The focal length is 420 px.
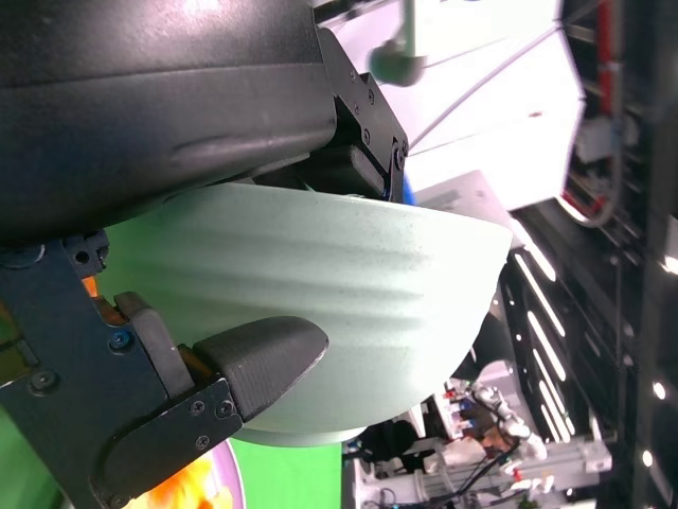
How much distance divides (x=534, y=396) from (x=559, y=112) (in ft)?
13.521

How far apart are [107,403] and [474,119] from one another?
1.904m

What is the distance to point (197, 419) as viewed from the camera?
73 mm

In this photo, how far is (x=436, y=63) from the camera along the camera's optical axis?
166.2cm

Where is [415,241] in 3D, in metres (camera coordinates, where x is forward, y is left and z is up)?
(0.098, -0.016, 0.003)

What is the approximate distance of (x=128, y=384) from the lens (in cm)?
6.5

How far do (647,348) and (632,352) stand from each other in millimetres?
242

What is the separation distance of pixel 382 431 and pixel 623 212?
3006 mm

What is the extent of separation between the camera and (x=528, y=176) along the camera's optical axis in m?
2.032

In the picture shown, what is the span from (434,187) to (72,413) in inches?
62.15

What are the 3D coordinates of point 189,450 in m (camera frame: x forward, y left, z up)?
(0.073, 0.028, -0.034)

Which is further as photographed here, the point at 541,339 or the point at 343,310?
the point at 541,339

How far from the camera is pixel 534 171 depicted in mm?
2009

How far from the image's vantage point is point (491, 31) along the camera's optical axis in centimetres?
163.5

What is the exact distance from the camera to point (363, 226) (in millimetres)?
92

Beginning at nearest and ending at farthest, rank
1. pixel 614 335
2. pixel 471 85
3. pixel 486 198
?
pixel 486 198, pixel 471 85, pixel 614 335

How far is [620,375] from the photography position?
4509 mm

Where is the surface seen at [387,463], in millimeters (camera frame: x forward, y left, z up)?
(3184, -316, -1602)

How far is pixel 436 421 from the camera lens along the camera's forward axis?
9.317ft

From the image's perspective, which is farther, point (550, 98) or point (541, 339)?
point (541, 339)

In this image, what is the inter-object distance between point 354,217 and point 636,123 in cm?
433.8

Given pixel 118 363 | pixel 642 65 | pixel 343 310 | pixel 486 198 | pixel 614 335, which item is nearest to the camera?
pixel 118 363

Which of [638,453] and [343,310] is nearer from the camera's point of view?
[343,310]
